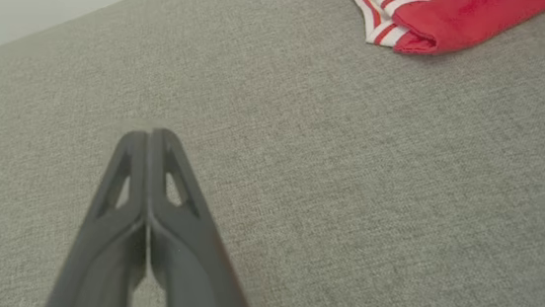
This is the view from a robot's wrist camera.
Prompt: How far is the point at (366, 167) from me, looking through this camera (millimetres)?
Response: 218 mm

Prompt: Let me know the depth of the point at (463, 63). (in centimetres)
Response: 25.3 cm

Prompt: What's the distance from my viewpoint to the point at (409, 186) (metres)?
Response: 0.209 m

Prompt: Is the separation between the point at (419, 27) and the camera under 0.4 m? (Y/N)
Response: Y

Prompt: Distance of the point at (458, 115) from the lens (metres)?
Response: 0.230 m

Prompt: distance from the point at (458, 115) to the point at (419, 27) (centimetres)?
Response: 5.4 cm

